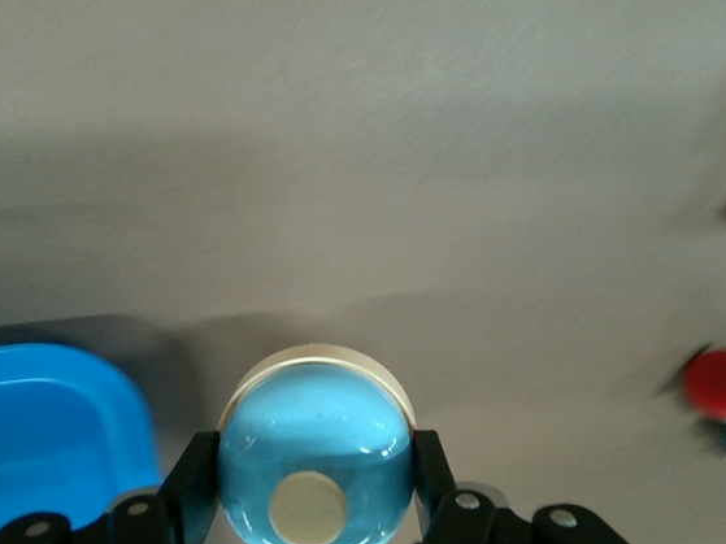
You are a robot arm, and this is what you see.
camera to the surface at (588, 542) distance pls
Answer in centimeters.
9.8
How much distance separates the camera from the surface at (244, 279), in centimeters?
20.6
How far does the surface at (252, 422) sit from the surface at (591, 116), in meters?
0.192
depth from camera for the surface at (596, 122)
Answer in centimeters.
22.5
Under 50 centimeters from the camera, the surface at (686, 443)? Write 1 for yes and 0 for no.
1
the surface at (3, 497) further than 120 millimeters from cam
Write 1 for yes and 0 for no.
1
